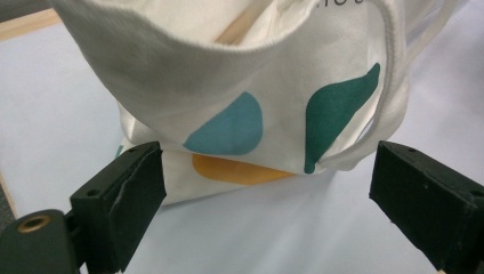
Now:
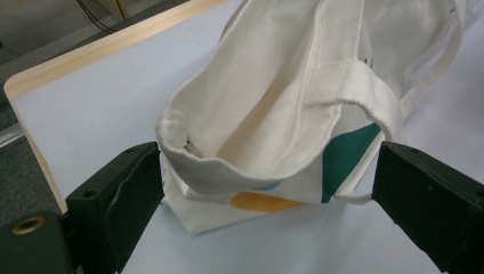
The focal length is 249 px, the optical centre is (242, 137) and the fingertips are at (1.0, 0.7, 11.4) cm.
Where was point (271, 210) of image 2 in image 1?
[248, 183]
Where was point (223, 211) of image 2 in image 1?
[193, 182]
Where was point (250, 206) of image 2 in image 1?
[224, 176]
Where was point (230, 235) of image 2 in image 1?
[199, 210]
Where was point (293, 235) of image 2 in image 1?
[272, 211]
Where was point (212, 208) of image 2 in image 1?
[181, 178]
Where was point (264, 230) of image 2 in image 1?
[239, 205]
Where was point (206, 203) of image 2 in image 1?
[172, 172]
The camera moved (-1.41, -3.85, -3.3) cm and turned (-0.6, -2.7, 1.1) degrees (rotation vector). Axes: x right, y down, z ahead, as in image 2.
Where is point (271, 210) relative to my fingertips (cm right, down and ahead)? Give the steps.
In image 1: (248, 183)
Lens distortion: small
With the camera's turn undone = (248, 183) rotated by (0.6, 2.7, -1.1) degrees = (261, 180)
Shift in y = 180 − 210 = -30 px
Pixels from centre = 180 − 137 = 43 px
Depth = (focal length × move down − pixels from centre × move ahead) ÷ shift = (249 × (-3.85) − 43 × (-3.3)) ÷ (-30) = (-958.65 − (-141.9)) ÷ (-30) = -816.75 ÷ (-30) = 27.2 cm
Right of the camera = (x − centre x) × depth ÷ focal length = (271 − 242) × 27.2 ÷ 249 = 3.2 cm
Down from the camera = (y − centre y) × depth ÷ focal length = (210 − 137) × 27.2 ÷ 249 = 8.0 cm
Offset = (right, down, depth) − fingertips = (3.2, 8.0, 27.2) − (1.0, 0.7, 11.4) = (2.2, 7.3, 15.8) cm
Between the fingers? no
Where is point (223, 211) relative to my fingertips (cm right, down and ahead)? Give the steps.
In image 1: (193, 182)
Lens distortion: small
With the camera's turn undone = (193, 182) rotated by (0.6, 2.7, -1.1) degrees = (206, 180)
Shift in y = 180 − 211 = -31 px
Pixels from centre = 180 − 137 = 43 px
Depth = (focal length × move down − pixels from centre × move ahead) ÷ shift = (249 × (-3.85) − 43 × (-3.3)) ÷ (-31) = (-958.65 − (-141.9)) ÷ (-31) = -816.75 ÷ (-31) = 26.3 cm
Right of the camera = (x − centre x) × depth ÷ focal length = (223 − 242) × 26.3 ÷ 249 = -2.0 cm
Down from the camera = (y − centre y) × depth ÷ focal length = (211 − 137) × 26.3 ÷ 249 = 7.8 cm
Offset = (right, down, depth) − fingertips = (-2.0, 7.8, 26.3) − (1.0, 0.7, 11.4) = (-3.0, 7.1, 14.9) cm
Between the fingers? no
